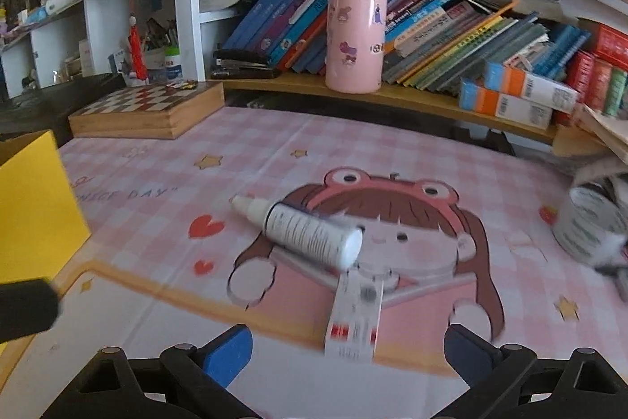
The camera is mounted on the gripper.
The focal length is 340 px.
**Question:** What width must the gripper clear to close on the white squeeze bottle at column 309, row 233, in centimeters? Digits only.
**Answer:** 3.1

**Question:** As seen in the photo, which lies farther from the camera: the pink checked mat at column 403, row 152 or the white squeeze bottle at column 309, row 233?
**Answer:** pink checked mat

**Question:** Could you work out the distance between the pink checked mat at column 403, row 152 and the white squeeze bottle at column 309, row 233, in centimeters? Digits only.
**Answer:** 21.7

